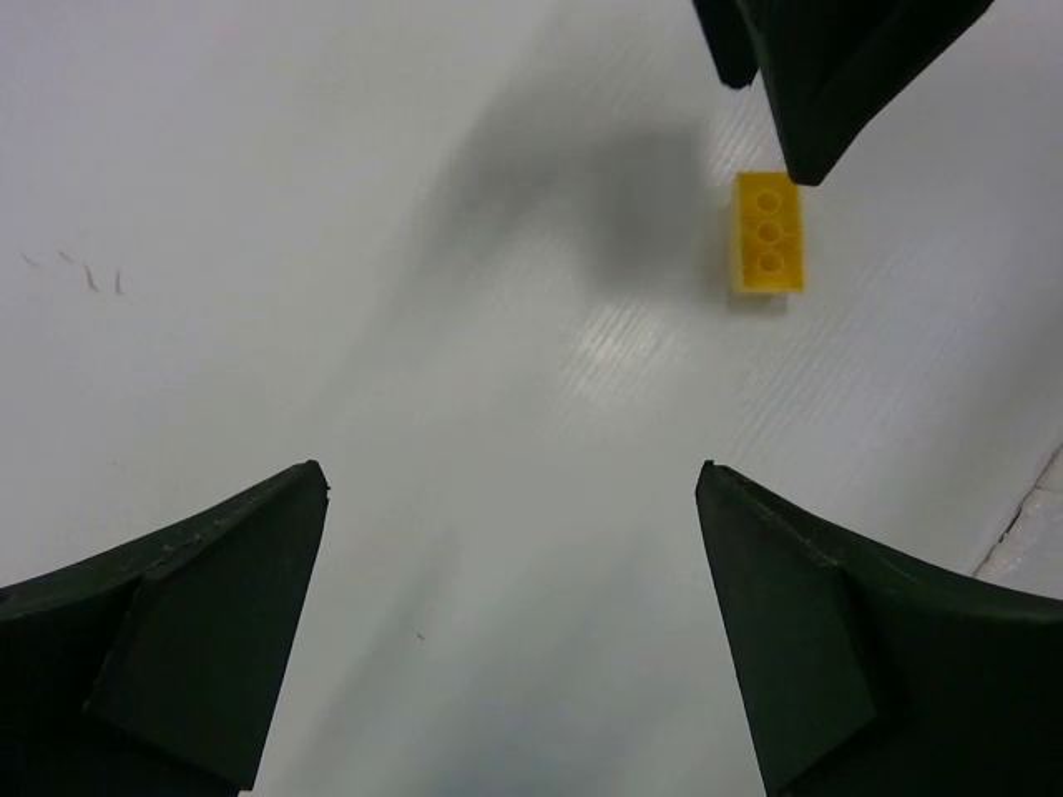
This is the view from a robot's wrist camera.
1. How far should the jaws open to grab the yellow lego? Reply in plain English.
1.3 inches
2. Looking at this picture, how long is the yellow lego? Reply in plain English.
It comes to about 2.4 inches.
